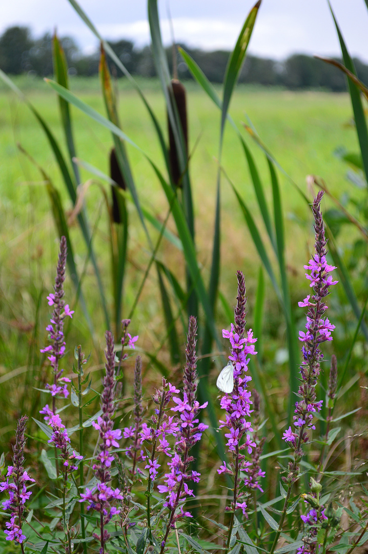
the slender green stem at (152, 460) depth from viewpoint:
55.0 cm.
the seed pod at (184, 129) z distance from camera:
87.9 cm.
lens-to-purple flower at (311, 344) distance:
54.6 cm.
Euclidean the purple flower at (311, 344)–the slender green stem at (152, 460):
17.7 cm.
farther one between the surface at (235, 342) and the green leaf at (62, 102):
The green leaf at (62, 102).
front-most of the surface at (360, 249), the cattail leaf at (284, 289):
The cattail leaf at (284, 289).
